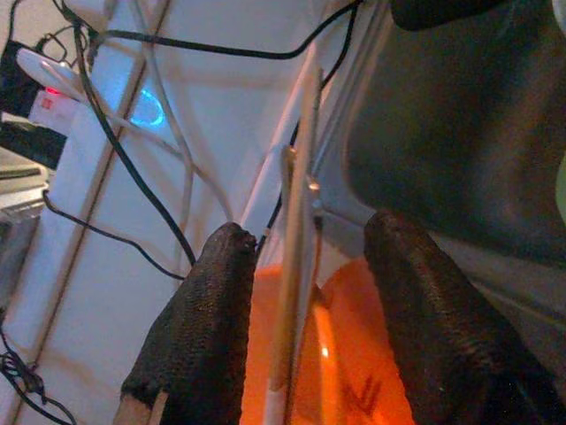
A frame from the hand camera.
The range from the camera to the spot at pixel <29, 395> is 40 cm.
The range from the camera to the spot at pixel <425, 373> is 7 cm.
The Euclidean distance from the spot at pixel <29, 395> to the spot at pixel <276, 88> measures 44 cm.
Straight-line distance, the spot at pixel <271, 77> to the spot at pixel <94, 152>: 20 cm.
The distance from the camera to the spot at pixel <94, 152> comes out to 36 cm.
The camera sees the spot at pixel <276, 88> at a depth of 41 cm.
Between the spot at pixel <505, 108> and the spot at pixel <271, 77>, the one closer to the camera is the spot at pixel <505, 108>.
